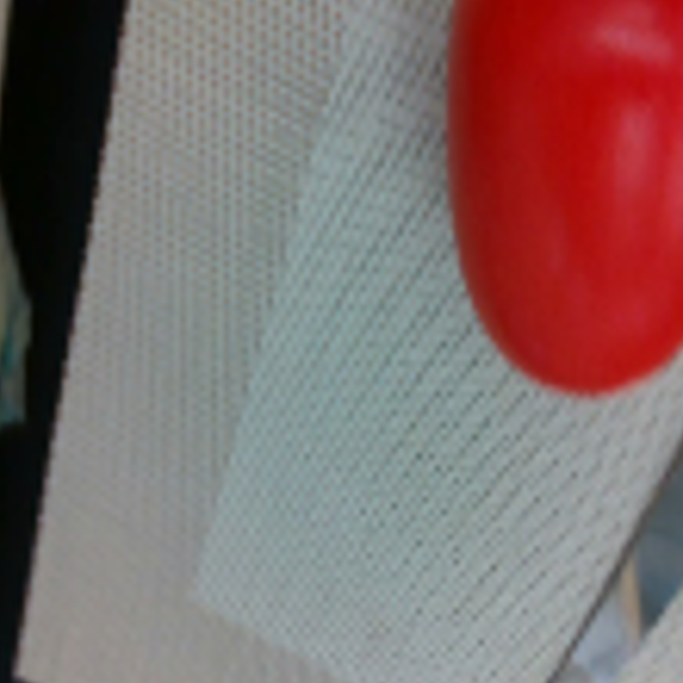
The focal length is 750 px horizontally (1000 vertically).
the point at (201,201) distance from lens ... 18.2 cm
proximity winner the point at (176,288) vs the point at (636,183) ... The point at (636,183)
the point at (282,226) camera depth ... 18.2 cm
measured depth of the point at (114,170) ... 18.2 cm
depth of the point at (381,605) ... 20.6 cm
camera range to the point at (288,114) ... 17.4 cm
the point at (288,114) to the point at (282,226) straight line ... 2.0 cm
